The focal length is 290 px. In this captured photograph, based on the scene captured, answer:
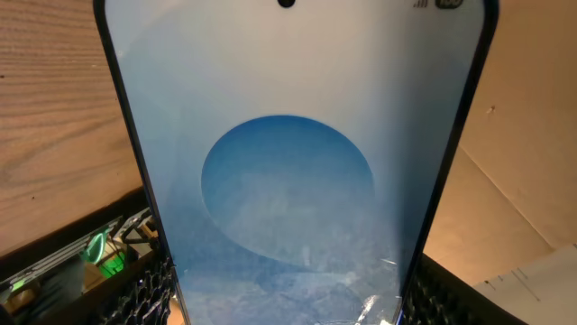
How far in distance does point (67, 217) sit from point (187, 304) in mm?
310

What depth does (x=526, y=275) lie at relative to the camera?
2.970 m

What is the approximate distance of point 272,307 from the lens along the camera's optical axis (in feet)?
0.305

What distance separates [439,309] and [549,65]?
2.941 ft

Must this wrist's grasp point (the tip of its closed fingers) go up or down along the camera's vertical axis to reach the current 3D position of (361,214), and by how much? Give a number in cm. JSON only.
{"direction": "up", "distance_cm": 2.1}

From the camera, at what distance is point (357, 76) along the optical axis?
2.34 inches

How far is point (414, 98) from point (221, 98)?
0.041m

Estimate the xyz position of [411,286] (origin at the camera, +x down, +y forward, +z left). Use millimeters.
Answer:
(37, 86, -36)

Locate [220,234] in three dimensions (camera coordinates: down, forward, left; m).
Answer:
(0.019, 0.080, 0.019)

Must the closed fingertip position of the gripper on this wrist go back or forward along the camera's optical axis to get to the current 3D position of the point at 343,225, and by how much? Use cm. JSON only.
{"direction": "back", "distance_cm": 1.8}

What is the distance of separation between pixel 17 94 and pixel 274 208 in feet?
0.524

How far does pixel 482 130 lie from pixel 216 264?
35.49 inches

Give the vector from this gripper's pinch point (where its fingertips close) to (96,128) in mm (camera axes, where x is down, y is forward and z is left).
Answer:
(-60, 129, 148)

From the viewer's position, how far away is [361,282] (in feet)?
0.280

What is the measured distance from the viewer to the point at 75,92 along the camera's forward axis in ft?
0.578

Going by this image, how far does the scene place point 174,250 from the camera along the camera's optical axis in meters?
0.084

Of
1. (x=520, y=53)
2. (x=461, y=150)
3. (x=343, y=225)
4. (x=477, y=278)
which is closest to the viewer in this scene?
(x=343, y=225)

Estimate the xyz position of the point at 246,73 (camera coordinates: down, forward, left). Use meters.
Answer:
(-0.019, 0.061, 0.009)

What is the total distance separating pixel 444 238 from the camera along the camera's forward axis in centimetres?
90.7

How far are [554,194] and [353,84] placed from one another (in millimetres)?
984

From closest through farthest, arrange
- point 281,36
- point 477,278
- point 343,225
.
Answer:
point 281,36 → point 343,225 → point 477,278

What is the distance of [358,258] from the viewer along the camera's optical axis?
0.267 feet

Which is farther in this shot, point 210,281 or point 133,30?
point 210,281

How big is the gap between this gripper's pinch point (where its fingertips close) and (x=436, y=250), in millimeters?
984

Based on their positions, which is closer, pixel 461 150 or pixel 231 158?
pixel 231 158

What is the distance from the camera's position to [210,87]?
2.47 inches

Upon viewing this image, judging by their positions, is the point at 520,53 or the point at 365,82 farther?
the point at 520,53
